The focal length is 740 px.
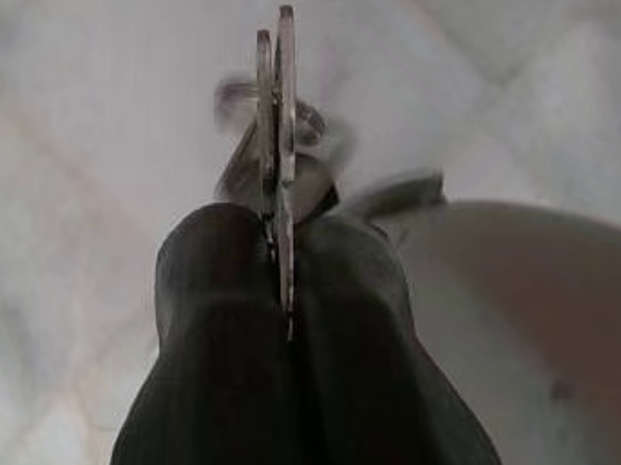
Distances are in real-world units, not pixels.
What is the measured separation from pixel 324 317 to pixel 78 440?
60.8 centimetres

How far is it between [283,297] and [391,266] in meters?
0.014

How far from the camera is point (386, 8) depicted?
590 millimetres

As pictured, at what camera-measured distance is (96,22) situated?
1.869 ft

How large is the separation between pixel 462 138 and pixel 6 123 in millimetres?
373

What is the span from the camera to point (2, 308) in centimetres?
59.4

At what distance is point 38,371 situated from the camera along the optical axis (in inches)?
23.81

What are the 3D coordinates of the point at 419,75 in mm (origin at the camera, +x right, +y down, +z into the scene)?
(85, -127, 600)

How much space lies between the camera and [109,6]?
56.9 centimetres

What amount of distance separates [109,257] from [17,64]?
0.577 feet

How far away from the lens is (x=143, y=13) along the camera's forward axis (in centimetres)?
57.2

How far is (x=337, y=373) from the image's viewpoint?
6.5cm

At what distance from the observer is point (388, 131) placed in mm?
604

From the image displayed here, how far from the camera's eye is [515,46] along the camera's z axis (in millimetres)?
604

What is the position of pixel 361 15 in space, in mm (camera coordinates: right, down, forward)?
(39, -173, 589)

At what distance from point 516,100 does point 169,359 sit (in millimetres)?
583

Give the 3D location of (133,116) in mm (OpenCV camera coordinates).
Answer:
(-145, -94, 582)

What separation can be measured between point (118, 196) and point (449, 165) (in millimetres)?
272
